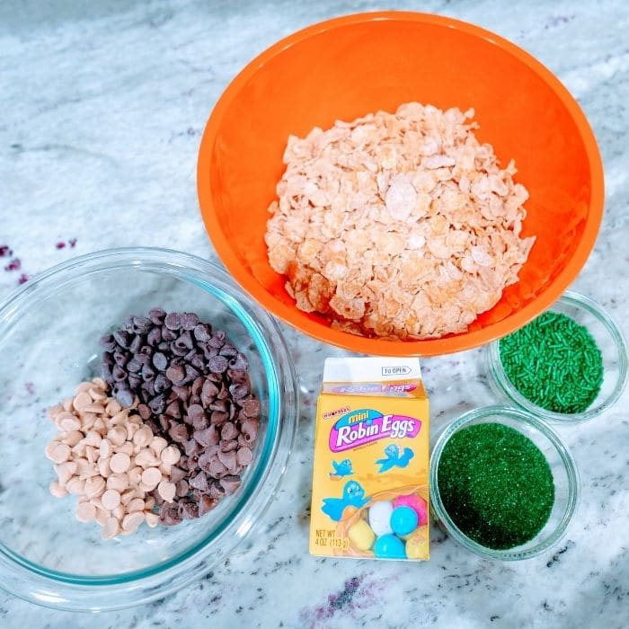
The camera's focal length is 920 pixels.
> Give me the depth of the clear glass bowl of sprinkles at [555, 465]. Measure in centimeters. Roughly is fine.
Roughly 61 cm.
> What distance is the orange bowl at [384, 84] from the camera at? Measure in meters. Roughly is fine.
The camera is 0.61 m from the orange bowl at [384, 84].
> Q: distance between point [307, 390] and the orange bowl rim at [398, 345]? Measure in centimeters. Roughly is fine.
Around 11 cm.
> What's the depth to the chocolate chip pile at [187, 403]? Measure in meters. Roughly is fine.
About 0.59 m.
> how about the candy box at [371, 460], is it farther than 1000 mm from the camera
No
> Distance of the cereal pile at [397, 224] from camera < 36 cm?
No
